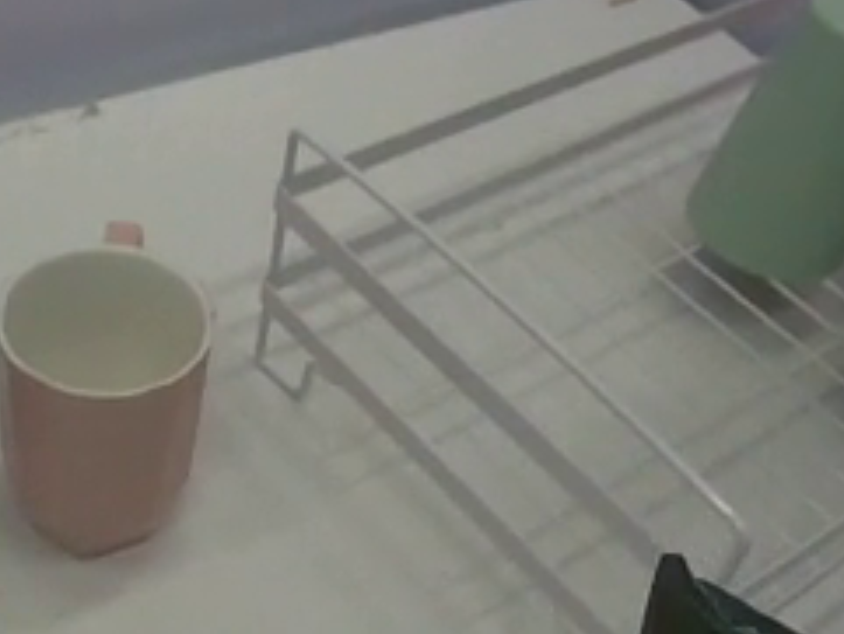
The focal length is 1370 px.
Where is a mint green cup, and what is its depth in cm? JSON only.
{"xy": [782, 197], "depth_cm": 66.0}
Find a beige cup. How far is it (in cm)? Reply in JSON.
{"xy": [96, 331], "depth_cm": 54.8}
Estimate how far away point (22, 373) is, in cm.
48.7
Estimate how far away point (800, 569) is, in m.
0.627
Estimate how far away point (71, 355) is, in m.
0.549
